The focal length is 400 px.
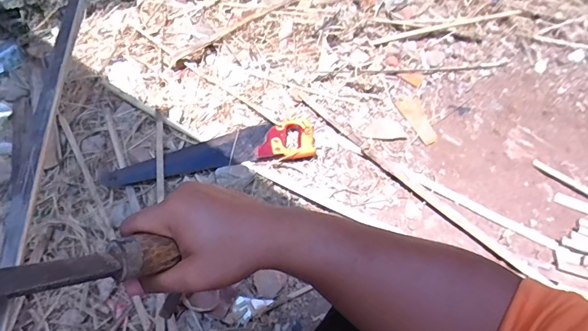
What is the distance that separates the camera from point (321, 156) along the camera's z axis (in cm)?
100.3

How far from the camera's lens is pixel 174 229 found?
0.999 ft

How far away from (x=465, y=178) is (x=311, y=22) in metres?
0.669

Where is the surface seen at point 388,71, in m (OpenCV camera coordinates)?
(0.284, -0.282, 1.188)

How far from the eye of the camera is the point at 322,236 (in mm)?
324

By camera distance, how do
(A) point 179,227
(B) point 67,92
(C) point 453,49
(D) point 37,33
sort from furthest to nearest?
(C) point 453,49 > (D) point 37,33 > (B) point 67,92 > (A) point 179,227

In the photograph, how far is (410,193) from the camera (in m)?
0.964

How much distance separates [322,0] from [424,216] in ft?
2.795

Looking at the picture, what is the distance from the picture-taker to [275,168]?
94.8 cm

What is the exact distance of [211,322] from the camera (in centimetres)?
74.5

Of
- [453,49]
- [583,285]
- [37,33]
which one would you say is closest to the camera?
[583,285]

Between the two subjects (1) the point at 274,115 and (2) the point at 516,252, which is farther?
(1) the point at 274,115

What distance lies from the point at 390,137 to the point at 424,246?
749mm

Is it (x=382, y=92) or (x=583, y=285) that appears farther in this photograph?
(x=382, y=92)

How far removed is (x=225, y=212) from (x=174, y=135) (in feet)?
2.324

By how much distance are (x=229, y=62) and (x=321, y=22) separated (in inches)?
12.85

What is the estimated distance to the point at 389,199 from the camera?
3.163 ft

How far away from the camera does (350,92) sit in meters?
1.113

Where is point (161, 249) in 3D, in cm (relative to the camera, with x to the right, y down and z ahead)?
(-10.1, 6.4, 30.1)

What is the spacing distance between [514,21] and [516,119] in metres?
0.549

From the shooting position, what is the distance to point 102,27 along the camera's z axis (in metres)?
1.201

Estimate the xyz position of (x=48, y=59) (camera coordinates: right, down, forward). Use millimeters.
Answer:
(-666, -287, 1071)

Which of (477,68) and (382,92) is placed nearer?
(382,92)
